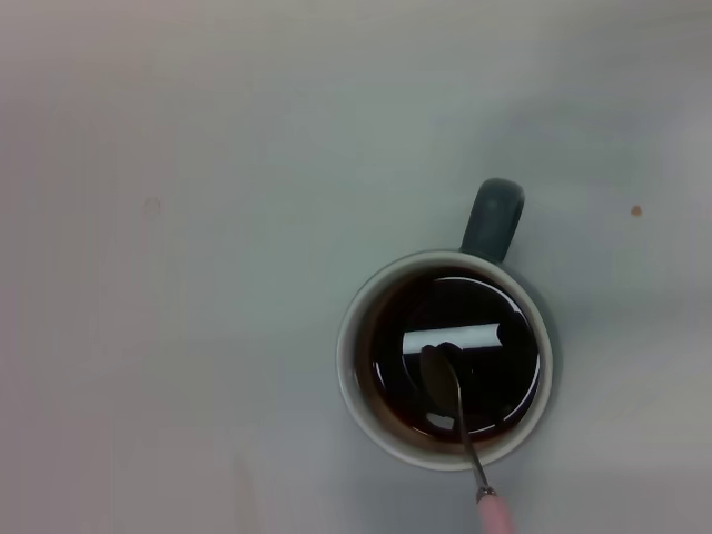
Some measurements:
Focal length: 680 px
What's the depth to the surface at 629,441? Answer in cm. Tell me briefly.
Estimated at 30.6 centimeters.
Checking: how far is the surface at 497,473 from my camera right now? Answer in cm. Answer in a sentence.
The camera is 31.8 centimeters from the surface at 497,473.
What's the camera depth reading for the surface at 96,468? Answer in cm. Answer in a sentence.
The depth is 36.6 centimeters.
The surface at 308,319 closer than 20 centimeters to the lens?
no
